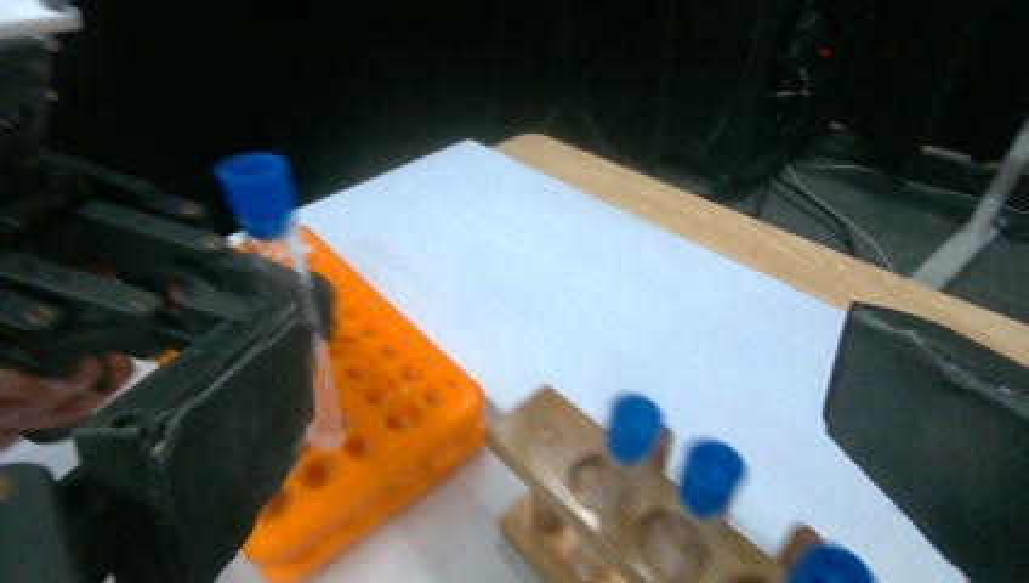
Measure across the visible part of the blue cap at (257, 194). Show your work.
True span ≈ 1.6 cm
Edges: (232, 206), (289, 180)
Span in the image = √((289 − 232)² + (206 − 180)²) = 63 px
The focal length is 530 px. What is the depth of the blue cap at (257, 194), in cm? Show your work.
Depth = focal length × true span / span in the image = 530 × 1.6 / 63 = 13.5 cm
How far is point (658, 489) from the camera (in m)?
0.182
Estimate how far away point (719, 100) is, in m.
1.429
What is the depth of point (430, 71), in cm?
126.8
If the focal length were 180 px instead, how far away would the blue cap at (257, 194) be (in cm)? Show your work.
Depth = focal length × true span / span in the image = 180 × 1.6 / 63 = 4.6 cm
